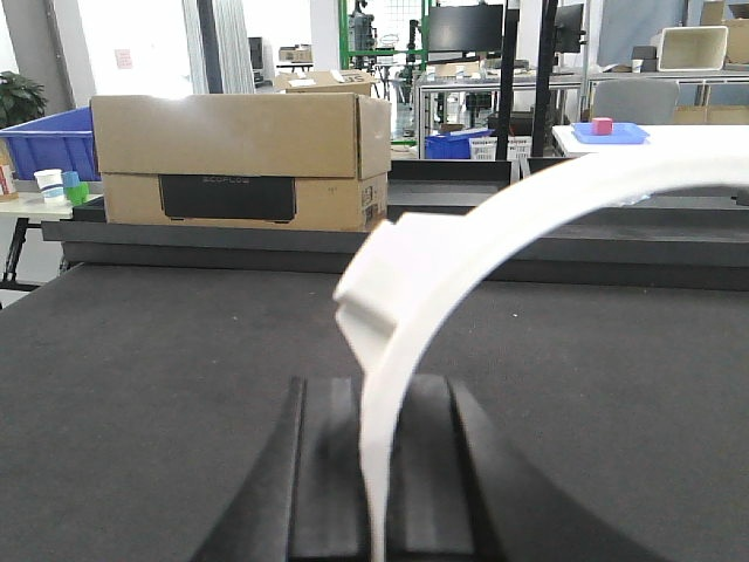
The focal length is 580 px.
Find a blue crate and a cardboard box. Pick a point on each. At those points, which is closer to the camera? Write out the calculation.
Blue crate: at (55, 141), depth ≈ 159.7 cm
Cardboard box: at (272, 160), depth ≈ 94.0 cm
Compare the depths: 94.0 < 159.7
Closer to the camera: cardboard box
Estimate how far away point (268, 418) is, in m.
0.62
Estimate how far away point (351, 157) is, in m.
0.91
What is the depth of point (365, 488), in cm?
8.0
